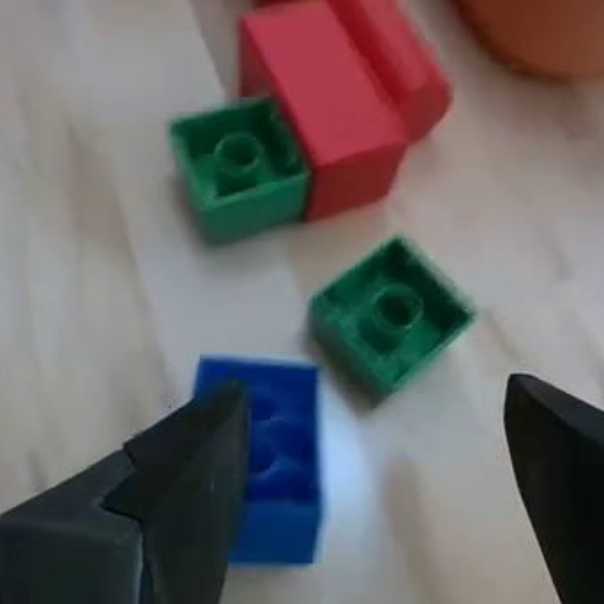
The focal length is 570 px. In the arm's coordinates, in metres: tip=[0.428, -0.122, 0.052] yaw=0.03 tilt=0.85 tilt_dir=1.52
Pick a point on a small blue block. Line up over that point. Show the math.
Small blue block: pixel (269, 460)
Where the gripper would land: (344, 462)
Gap right in the picture ≈ -0.020 m
Gap up in the picture ≈ -0.005 m
Picture right, in the arm's axes = (cos(yaw), sin(yaw)) = (cos(0.03), sin(0.03)) = (1.000, 0.030)
Picture up, in the arm's axes = (-sin(yaw), cos(yaw)) = (-0.030, 1.000)
Move = gap right × picture right + gap up × picture up = -0.020 × (1.000, 0.030) + (-0.005) × (-0.030, 1.000) = (-0.020, -0.006) m
Target = tip + move = (0.428, -0.122) + (-0.020, -0.006) = (0.408, -0.128) m
Length of the move = √((-0.020)² + (-0.006)²) = 0.021 m
Lined up to begin with (within 0.02 m)? 0.021 ≥ 0.02, so no
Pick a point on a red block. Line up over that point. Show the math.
Red block: pixel (317, 101)
Where the gripper would land: (344, 462)
Gap right in the picture ≈ -0.011 m
Gap up in the picture ≈ 0.095 m
Picture right, in the arm's axes = (cos(yaw), sin(yaw)) = (cos(0.03), sin(0.03)) = (1.000, 0.030)
Picture up, in the arm's axes = (-sin(yaw), cos(yaw)) = (-0.030, 1.000)
Move = gap right × picture right + gap up × picture up = -0.011 × (1.000, 0.030) + 0.095 × (-0.030, 1.000) = (-0.014, 0.095) m
Target = tip + move = (0.428, -0.122) + (-0.014, 0.095) = (0.414, -0.027) m
Length of the move = √((-0.014)² + 0.095²) = 0.096 m
Lined up to begin with (within 0.02 m)? 0.096 ≥ 0.02, so no
